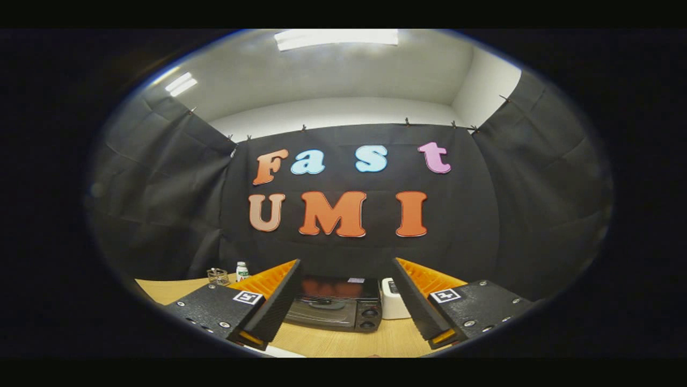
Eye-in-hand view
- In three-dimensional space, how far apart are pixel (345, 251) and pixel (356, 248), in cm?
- 5.8 cm
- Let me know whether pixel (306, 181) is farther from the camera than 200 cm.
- no
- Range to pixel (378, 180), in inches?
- 35.7 in
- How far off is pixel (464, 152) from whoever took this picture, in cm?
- 87.1 cm
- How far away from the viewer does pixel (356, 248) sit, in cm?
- 83.3 cm
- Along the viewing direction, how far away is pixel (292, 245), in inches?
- 35.0 in
